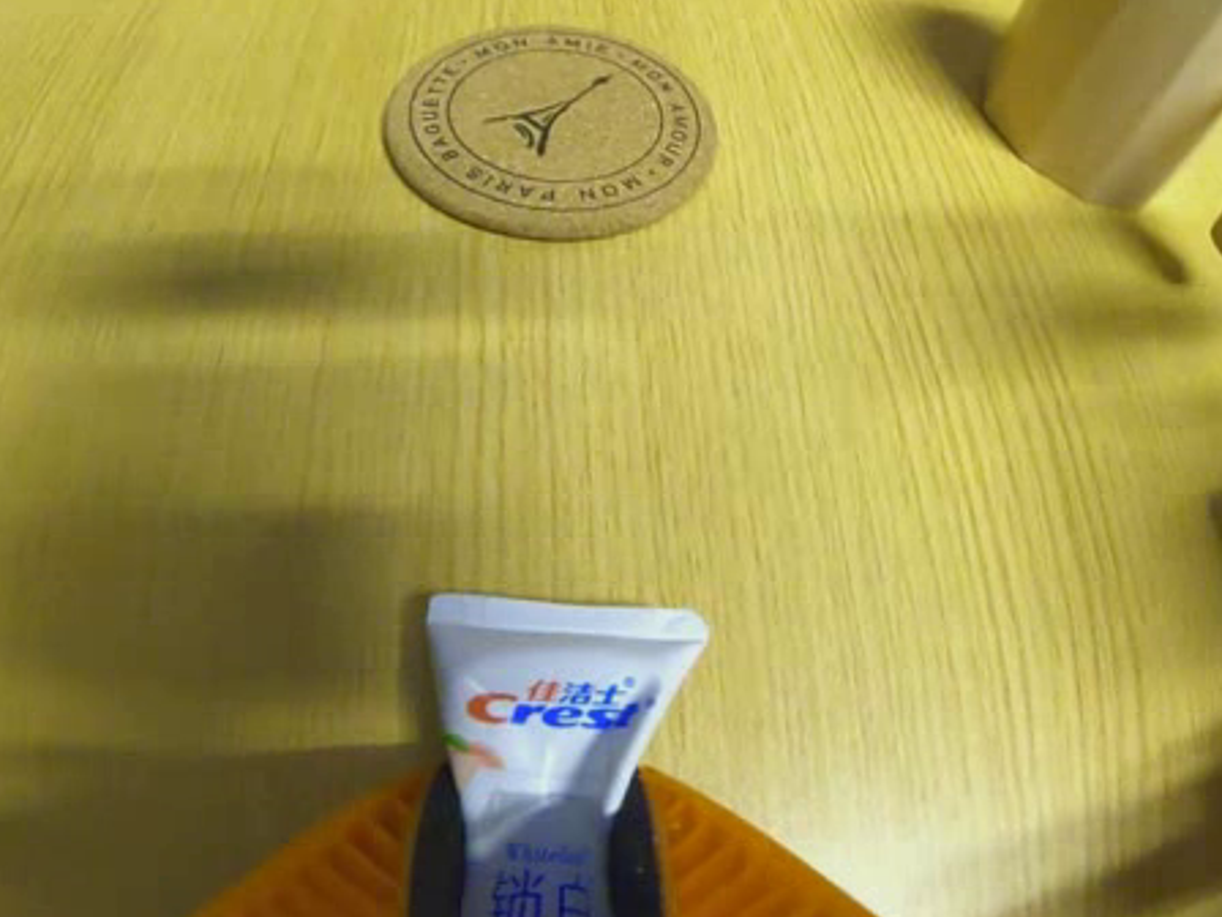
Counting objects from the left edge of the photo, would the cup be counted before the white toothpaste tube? No
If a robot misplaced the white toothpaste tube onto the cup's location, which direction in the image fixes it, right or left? Left
